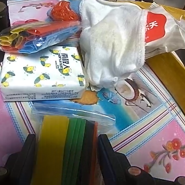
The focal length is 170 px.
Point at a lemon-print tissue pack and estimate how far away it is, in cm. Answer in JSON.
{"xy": [43, 76], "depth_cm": 13.9}
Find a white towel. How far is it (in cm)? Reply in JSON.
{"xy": [112, 46], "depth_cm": 14.0}
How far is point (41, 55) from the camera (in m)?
0.153
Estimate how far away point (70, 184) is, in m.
0.093
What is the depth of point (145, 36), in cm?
12.8
